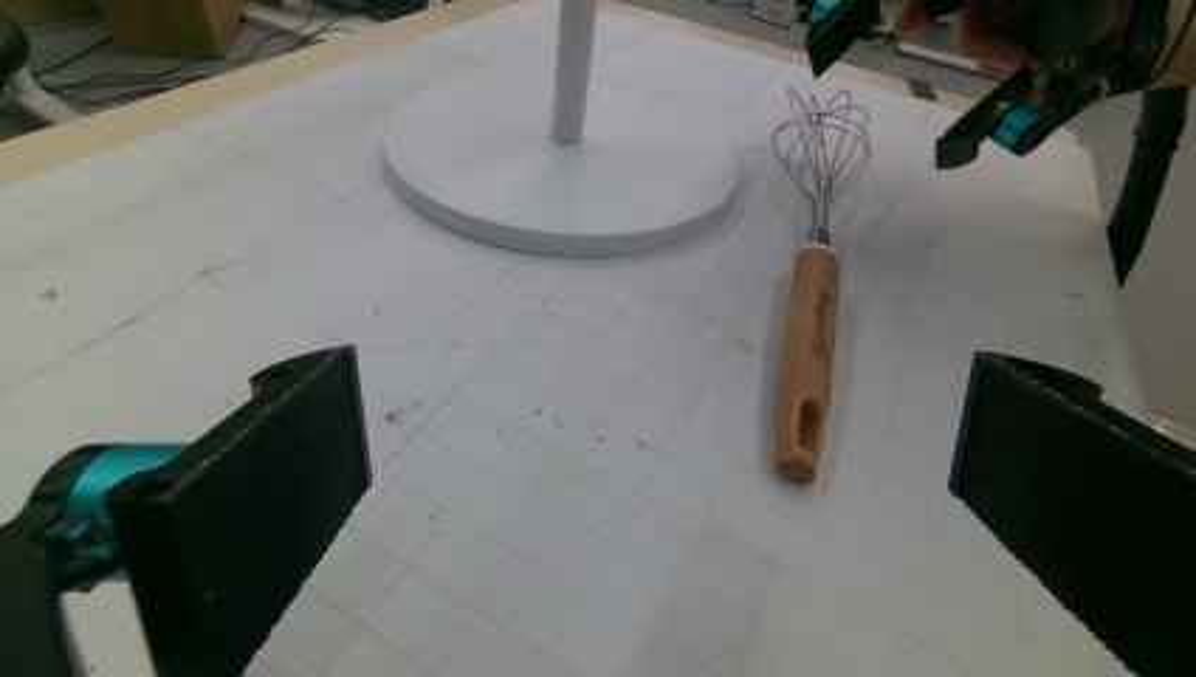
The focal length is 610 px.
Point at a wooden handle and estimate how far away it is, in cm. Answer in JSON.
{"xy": [808, 348], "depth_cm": 23.9}
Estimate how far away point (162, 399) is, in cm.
20.7
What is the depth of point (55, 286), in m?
0.242
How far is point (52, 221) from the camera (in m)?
0.273
